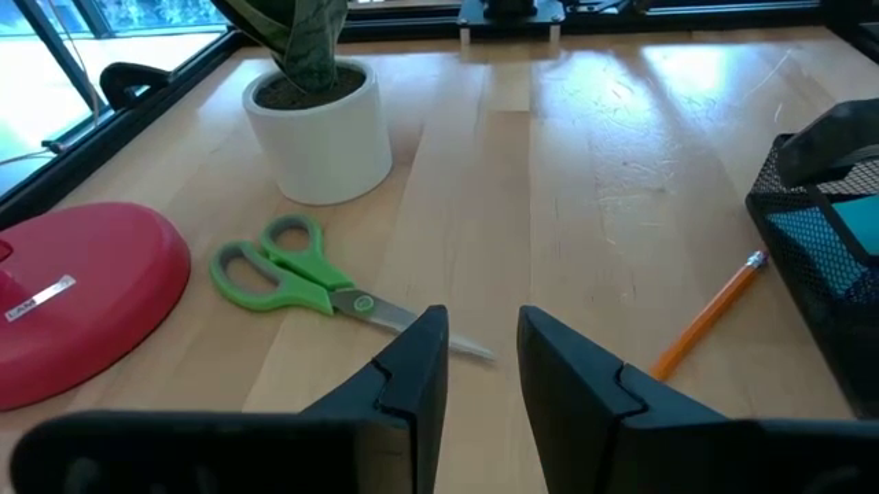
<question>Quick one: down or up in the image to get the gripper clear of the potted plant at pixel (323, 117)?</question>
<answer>down</answer>
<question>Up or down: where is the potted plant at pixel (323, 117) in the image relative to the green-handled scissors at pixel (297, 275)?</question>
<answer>up</answer>
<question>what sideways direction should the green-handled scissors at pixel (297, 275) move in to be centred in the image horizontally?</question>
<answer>right</answer>
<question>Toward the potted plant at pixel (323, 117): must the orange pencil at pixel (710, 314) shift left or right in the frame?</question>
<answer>left</answer>
